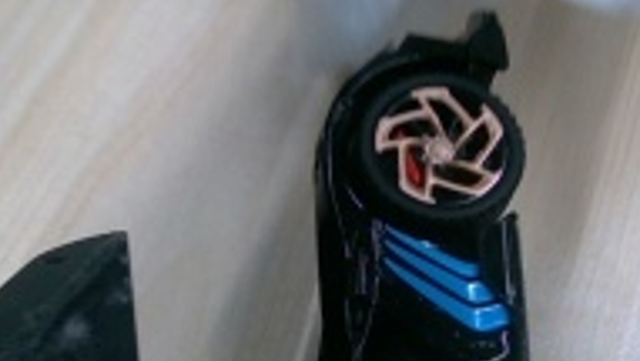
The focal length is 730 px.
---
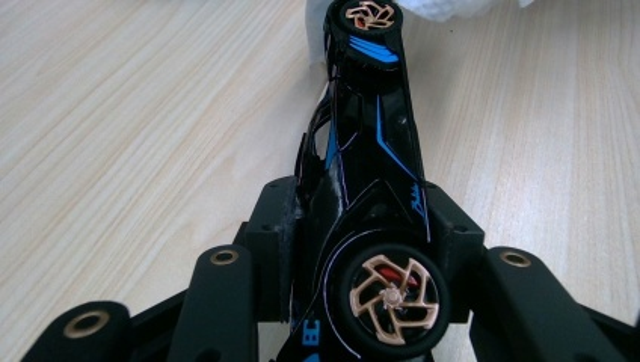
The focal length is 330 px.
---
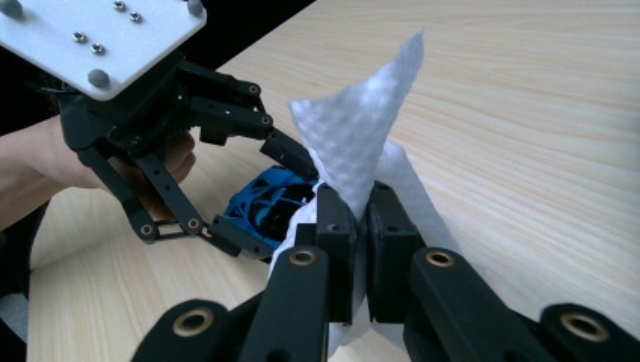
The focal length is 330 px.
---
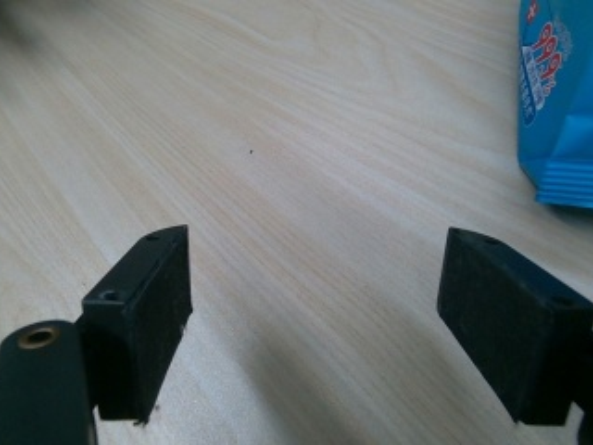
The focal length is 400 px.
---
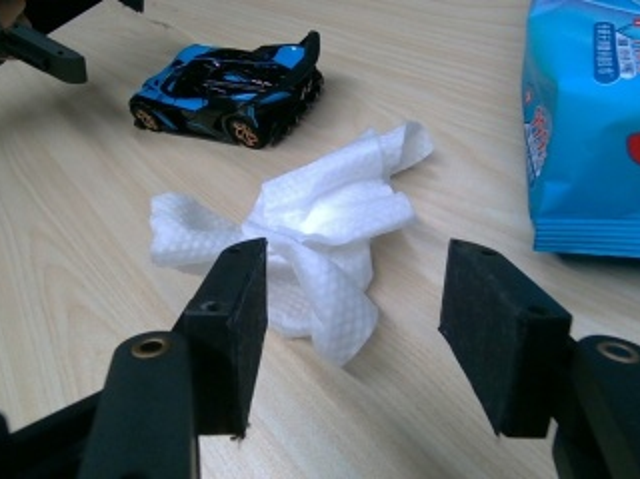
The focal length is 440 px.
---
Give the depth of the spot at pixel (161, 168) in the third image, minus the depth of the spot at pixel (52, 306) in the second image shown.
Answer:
1.6in.
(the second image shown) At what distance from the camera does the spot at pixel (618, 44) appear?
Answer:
7.2in.
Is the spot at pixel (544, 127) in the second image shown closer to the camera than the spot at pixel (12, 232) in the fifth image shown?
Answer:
Yes.
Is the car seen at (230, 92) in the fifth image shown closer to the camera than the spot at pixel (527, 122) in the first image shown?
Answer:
No.
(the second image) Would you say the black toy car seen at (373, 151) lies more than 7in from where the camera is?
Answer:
No.
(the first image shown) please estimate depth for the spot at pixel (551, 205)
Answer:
6.3in.
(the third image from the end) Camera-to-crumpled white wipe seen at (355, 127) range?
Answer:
3.4in.
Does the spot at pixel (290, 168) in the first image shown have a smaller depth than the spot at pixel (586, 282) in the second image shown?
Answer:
No.
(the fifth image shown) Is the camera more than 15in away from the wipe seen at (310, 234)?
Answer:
No.
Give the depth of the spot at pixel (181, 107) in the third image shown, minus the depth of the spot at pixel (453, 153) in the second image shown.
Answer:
1.3in.
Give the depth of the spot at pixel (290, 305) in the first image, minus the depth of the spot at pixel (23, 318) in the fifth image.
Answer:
-2.6in.
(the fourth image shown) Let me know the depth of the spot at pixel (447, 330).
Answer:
4.5in.
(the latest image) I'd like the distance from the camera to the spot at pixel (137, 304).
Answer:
8.0in.
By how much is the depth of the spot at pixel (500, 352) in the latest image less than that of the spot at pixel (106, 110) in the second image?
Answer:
4.6in.
